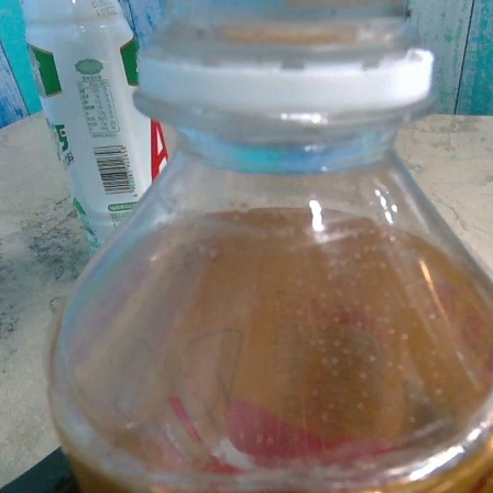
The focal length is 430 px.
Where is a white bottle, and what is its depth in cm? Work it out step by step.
Location: (92, 122)
Endpoints: (50, 126), (133, 103)
Span in the image = sqrt((133 - 50)^2 + (126 - 103)^2) = 86 px
Physical span: about 4.6 cm
Distance from the camera = focal length * physical span / span in the image = 430 * 4.6 / 86 = 23.0 cm
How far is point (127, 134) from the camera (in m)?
0.235
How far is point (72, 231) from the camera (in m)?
0.362
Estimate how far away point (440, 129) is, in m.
0.519
